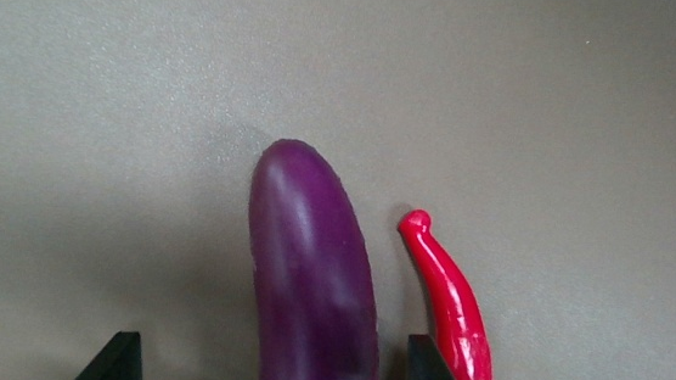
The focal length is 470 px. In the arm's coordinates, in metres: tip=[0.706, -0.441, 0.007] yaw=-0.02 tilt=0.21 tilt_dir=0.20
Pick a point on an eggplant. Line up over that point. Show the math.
Eggplant: pixel (310, 262)
Where the gripper would land: (275, 345)
Error right in the picture ≈ 0.008 m
Error up in the picture ≈ 0.034 m
Picture right, in the arm's axes = (cos(yaw), sin(yaw)) = (cos(-0.02), sin(-0.02)) = (1.000, -0.020)
Picture up, in the arm's axes = (-sin(yaw), cos(yaw)) = (0.020, 1.000)
Move = error right × picture right + error up × picture up = 0.008 × (1.000, -0.020) + 0.034 × (0.020, 1.000) = (0.009, 0.034) m
Target = tip + move = (0.706, -0.441) + (0.009, 0.034) = (0.715, -0.407) m
Distance to move = √(0.009² + 0.034²) = 0.035 m
Lined up before moving (within 0.02 m)? 0.035 ≥ 0.02, so no
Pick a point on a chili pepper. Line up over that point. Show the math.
Chili pepper: pixel (462, 341)
Where the gripper would land: (275, 345)
Error right in the picture ≈ 0.072 m
Error up in the picture ≈ -0.006 m
Picture right, in the arm's axes = (cos(yaw), sin(yaw)) = (cos(-0.02), sin(-0.02)) = (1.000, -0.020)
Picture up, in the arm's axes = (-sin(yaw), cos(yaw)) = (0.020, 1.000)
Move = error right × picture right + error up × picture up = 0.072 × (1.000, -0.020) + (-0.006) × (0.020, 1.000) = (0.072, -0.007) m
Target = tip + move = (0.706, -0.441) + (0.072, -0.007) = (0.778, -0.448) m
Distance to move = √(0.072² + (-0.007)²) = 0.072 m
Lined up before moving (within 0.02 m)? 0.072 ≥ 0.02, so no
